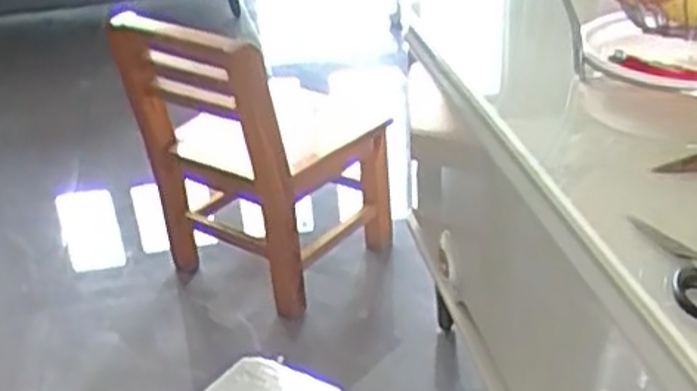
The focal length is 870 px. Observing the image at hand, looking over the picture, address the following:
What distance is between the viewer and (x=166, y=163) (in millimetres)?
1322

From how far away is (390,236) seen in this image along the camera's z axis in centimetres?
137.8

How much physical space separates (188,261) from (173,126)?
0.236 m

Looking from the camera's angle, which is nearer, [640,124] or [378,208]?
[640,124]

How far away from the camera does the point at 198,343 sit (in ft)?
4.365

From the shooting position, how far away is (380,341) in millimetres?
1477

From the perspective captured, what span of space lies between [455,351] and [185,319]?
43.1 centimetres

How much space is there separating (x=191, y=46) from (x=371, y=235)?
441 millimetres

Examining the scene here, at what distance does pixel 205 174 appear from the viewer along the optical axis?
1.254 meters

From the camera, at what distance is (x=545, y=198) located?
25.37 inches

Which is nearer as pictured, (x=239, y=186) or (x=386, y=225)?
(x=239, y=186)

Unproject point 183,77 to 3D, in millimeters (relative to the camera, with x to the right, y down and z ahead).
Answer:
(-227, -163, 1218)

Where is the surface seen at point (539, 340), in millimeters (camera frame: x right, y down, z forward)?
(268, 203, 1213)

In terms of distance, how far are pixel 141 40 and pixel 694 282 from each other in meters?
0.882

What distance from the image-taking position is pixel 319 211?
4.965 ft

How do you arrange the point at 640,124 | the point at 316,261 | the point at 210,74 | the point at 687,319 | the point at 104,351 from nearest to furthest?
the point at 687,319, the point at 640,124, the point at 210,74, the point at 104,351, the point at 316,261

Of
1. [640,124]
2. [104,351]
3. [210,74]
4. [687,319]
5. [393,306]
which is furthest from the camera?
[393,306]

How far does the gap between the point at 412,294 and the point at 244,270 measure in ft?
0.853

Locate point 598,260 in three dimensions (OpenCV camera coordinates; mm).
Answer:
(159, 41, 550)

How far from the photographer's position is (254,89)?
3.665 feet

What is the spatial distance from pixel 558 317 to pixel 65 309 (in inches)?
30.35

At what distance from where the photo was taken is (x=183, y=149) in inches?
50.78

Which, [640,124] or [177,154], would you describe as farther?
[177,154]
